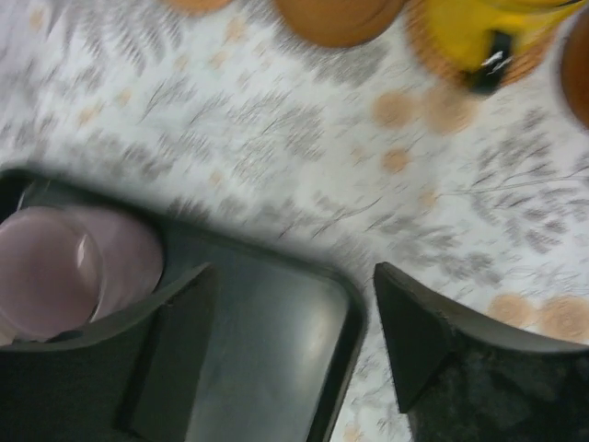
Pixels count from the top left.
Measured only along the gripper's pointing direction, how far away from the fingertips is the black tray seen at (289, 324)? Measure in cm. 4.6 cm
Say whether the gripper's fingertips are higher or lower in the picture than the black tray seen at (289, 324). higher
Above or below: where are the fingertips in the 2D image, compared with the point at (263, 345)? above
